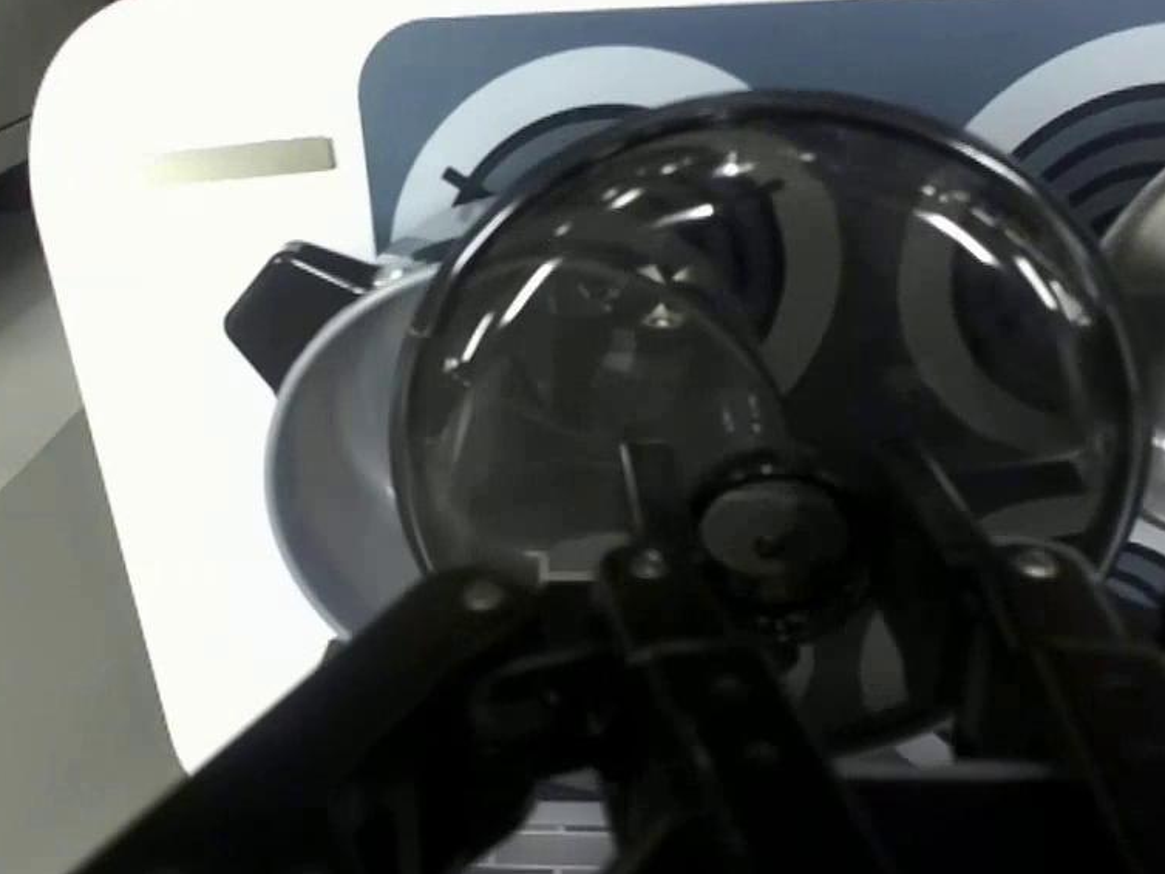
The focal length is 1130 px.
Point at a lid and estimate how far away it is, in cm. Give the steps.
Position in the image: (777, 287)
Edges: (452, 253), (1129, 521)
Size in pixels = √((1129 - 452)² + (521 - 253)²) = 728 px
Actual size ≈ 11.0 cm
Distance = focal length × actual size / size in pixels = 1130 × 11.0 / 728 = 17.1 cm
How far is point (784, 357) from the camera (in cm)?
16.2
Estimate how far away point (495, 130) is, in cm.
28.0
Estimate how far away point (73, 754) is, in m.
0.687
